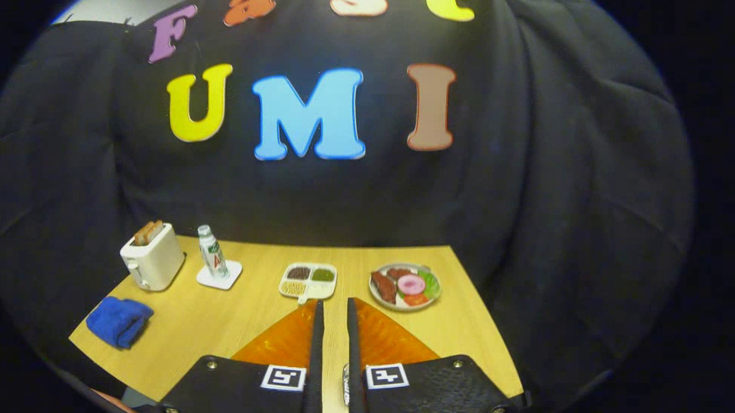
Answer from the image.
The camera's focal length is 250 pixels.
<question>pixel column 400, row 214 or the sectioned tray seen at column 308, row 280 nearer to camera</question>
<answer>sectioned tray seen at column 308, row 280</answer>
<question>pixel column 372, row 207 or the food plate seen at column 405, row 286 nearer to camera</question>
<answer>food plate seen at column 405, row 286</answer>
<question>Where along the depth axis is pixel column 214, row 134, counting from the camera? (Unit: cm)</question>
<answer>69.1</answer>
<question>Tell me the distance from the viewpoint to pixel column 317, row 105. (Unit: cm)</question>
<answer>65.7</answer>
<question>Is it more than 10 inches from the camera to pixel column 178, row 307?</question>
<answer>Yes.</answer>
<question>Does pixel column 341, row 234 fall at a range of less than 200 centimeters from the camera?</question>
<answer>Yes.</answer>
